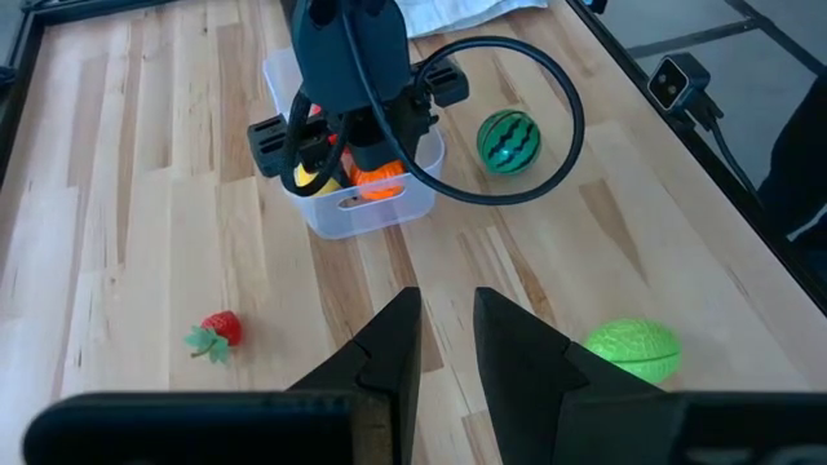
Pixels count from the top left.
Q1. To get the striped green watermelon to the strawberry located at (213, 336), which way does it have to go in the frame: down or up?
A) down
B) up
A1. A

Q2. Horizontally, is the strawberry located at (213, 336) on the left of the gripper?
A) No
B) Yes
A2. B

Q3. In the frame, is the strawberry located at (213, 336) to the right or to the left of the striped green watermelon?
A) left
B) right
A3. A

